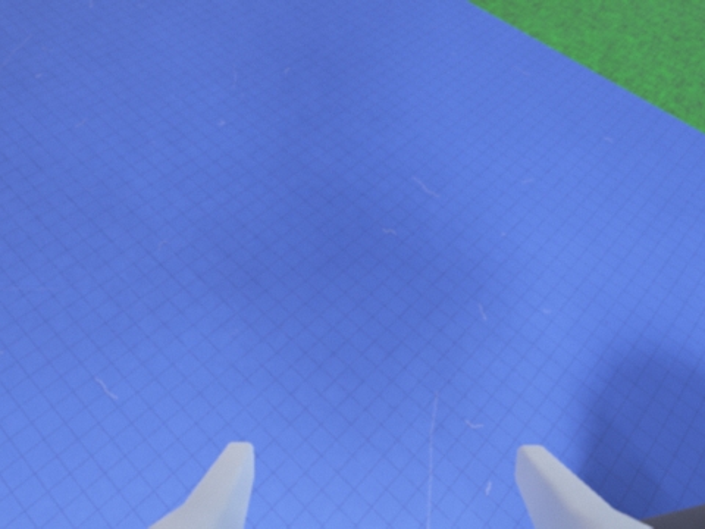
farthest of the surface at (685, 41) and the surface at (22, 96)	The surface at (685, 41).
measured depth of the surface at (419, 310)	28 centimetres.
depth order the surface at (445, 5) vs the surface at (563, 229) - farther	The surface at (445, 5).
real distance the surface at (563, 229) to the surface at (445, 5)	24 centimetres.
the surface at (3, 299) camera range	25 centimetres.
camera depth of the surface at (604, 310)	30 centimetres.
